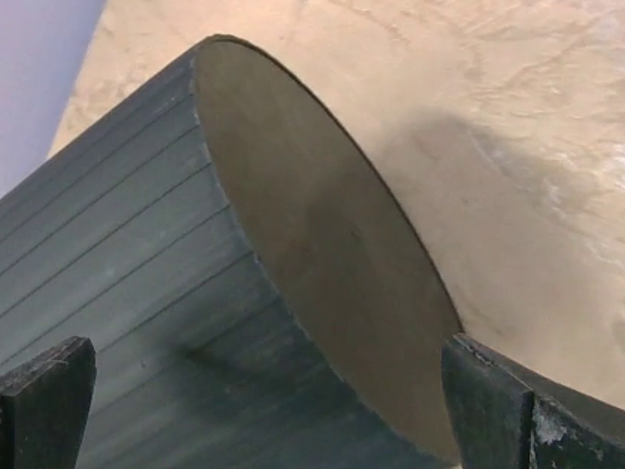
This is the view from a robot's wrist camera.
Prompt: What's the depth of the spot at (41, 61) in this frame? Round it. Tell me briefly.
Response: The spot at (41, 61) is at a depth of 54 cm.

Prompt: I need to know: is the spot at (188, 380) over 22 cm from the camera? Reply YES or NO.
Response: NO

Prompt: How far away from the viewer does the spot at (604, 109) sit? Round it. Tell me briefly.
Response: The spot at (604, 109) appears at a camera distance of 28 cm.

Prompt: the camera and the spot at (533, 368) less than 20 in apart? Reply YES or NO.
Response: YES

